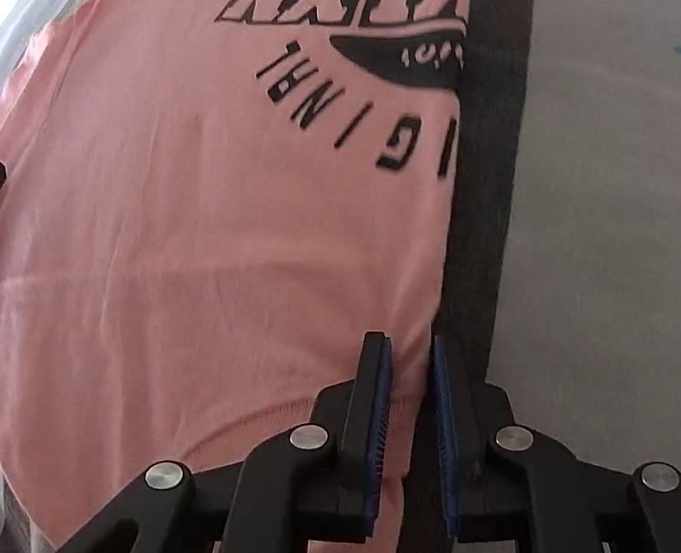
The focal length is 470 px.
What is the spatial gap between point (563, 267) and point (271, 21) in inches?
6.27

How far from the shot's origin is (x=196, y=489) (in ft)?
0.25

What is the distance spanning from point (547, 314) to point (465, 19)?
105 mm

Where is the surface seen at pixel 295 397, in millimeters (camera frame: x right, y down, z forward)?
(-13, 34, 130)

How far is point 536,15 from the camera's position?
0.462 feet

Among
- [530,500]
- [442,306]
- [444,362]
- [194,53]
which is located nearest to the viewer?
[530,500]

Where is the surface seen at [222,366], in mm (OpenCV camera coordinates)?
(-38, 29, 145)

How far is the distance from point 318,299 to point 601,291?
8.0 cm

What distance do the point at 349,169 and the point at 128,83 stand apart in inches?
6.18

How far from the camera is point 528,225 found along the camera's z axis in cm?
12.4

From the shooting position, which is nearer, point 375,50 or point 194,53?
point 375,50

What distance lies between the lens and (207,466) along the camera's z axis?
0.14 m

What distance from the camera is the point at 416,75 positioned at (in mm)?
143

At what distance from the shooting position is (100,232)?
0.631 ft

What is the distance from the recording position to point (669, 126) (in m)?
0.11

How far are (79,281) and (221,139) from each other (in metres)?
0.09

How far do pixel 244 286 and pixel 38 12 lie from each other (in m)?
0.51

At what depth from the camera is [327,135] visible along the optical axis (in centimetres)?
15.4

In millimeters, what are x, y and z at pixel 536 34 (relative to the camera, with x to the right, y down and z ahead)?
(67, -84, 139)

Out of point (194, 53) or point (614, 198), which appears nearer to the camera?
point (614, 198)

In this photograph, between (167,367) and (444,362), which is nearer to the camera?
(444,362)

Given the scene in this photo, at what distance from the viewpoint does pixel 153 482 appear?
72 millimetres

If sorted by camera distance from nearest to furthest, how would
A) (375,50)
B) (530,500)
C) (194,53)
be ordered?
(530,500)
(375,50)
(194,53)
